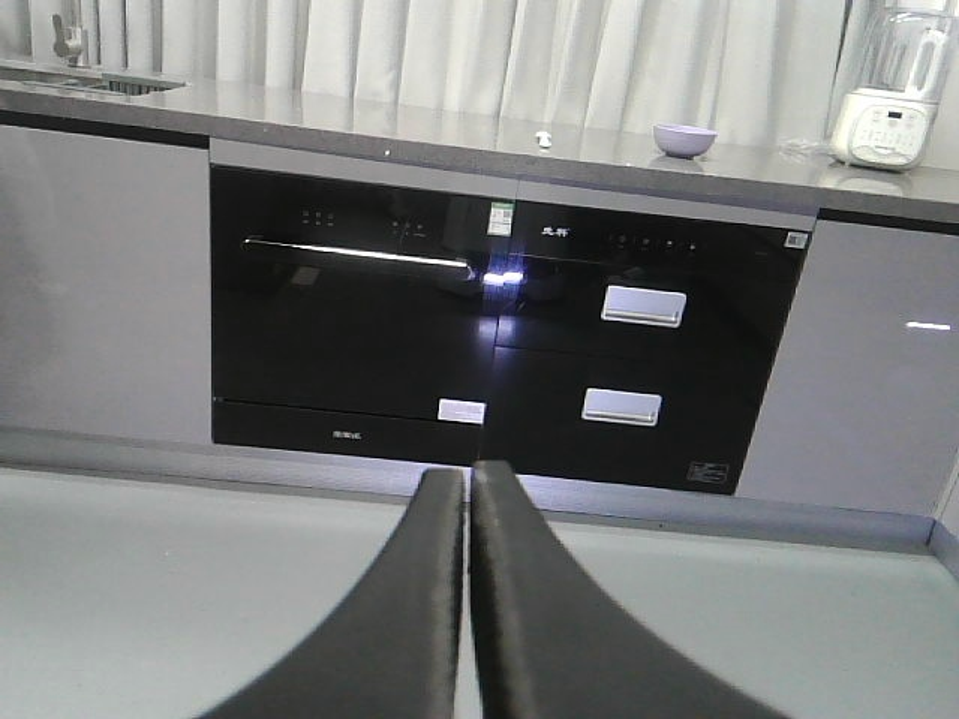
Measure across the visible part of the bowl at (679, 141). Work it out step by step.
Real size ≈ 11.7 cm
Opposite edges: (655, 141), (712, 141)
Apparent size = 712 − 655 = 57 px
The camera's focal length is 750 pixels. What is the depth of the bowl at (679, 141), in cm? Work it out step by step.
Distance = focal length × real size ÷ apparent size = 750 × 11.7 ÷ 57 = 153.9 cm
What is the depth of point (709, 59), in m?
1.894
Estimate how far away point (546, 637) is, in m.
0.074
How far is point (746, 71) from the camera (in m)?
1.896
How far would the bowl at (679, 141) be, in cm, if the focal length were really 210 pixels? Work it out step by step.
Distance = focal length × real size ÷ apparent size = 210 × 11.7 ÷ 57 = 43.1 cm
